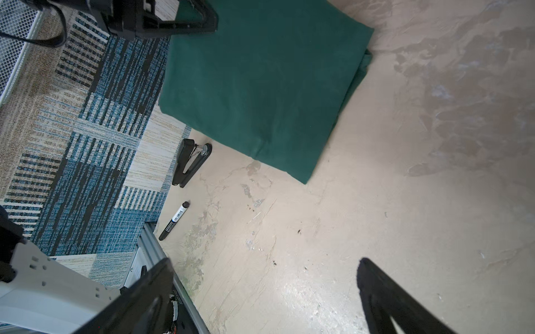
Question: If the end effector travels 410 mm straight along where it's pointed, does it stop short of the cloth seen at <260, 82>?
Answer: No

